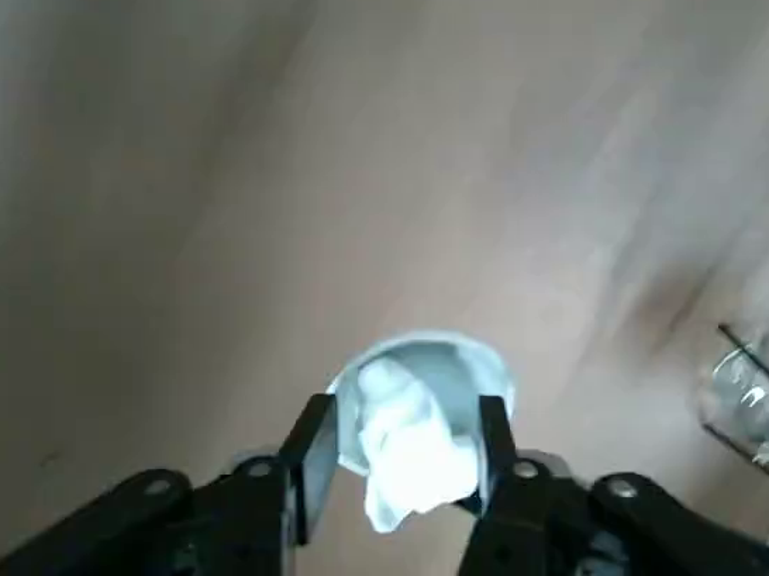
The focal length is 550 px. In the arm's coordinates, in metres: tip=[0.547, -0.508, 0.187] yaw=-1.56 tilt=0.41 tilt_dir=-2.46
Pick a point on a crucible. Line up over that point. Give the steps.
Crucible: at (465, 372)
Where the gripper would land: (410, 422)
Error right in the picture ≈ 0.018 m
Error up in the picture ≈ 0.010 m
Picture right, in the arm's axes = (cos(yaw), sin(yaw)) = (cos(-1.56), sin(-1.56)) = (0.011, -1.000)
Picture up, in the arm's axes = (-sin(yaw), cos(yaw)) = (1.000, 0.011)
Move = error right × picture right + error up × picture up = 0.018 × (0.011, -1.000) + 0.010 × (1.000, 0.011) = (0.010, -0.018) m
New position = tip + move = (0.547, -0.508) + (0.010, -0.018) = (0.557, -0.526) m
Length of the move = √(0.010² + (-0.018)²) = 0.021 m
Already lined up (within 0.02 m)? 0.021 ≥ 0.02, so no
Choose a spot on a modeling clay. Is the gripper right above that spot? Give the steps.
Modeling clay: at (409, 449)
Where the gripper would land: (410, 422)
Error right in the picture ≈ -0.004 m
Error up in the picture ≈ 0.006 m (measured parallel to the ground, though from here the point appears below the landing spot)
Picture right, in the arm's axes = (cos(yaw), sin(yaw)) = (cos(-1.56), sin(-1.56)) = (0.011, -1.000)
Picture up, in the arm's axes = (-sin(yaw), cos(yaw)) = (1.000, 0.011)
Move = error right × picture right + error up × picture up = -0.004 × (0.011, -1.000) + 0.006 × (1.000, 0.011) = (0.006, 0.004) m
New position = tip + move = (0.547, -0.508) + (0.006, 0.004) = (0.553, -0.504) m
Length of the move = √(0.006² + 0.004²) = 0.007 m
Lined up (within 0.02 m)? 0.007 < 0.02, so yes
